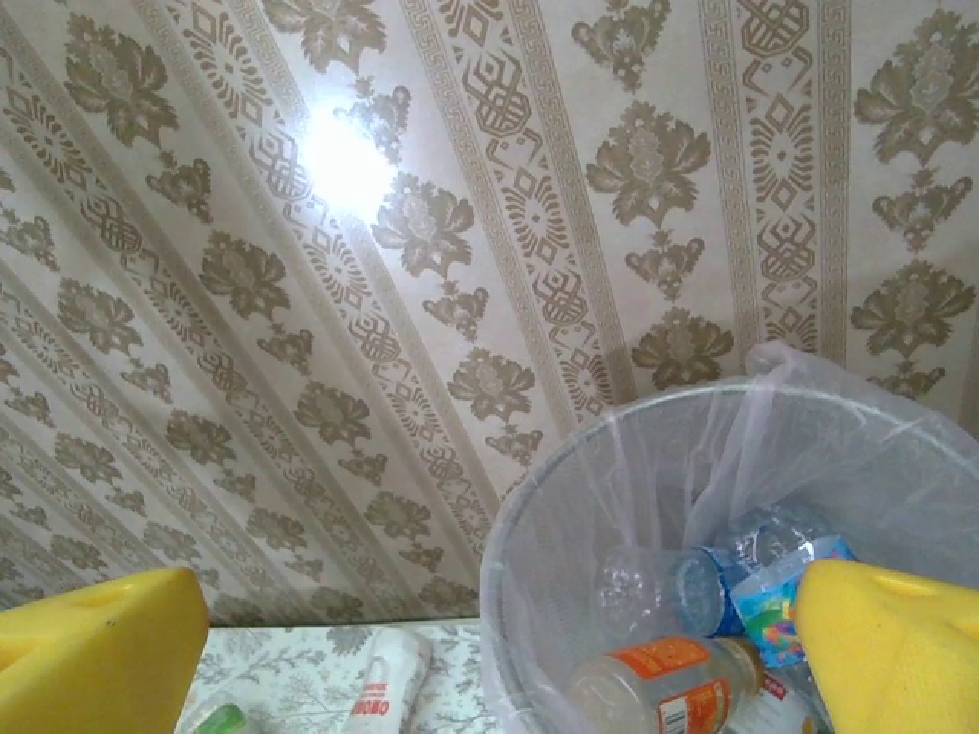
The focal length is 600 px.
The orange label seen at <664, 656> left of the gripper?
nope

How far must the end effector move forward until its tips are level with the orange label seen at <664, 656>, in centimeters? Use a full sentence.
Along the tool axis, the orange label seen at <664, 656> sits beyond the tool tip by 16.6 cm.

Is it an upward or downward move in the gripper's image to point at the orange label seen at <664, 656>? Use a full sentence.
Pointing the TCP at the orange label seen at <664, 656> means moving it in the image down.

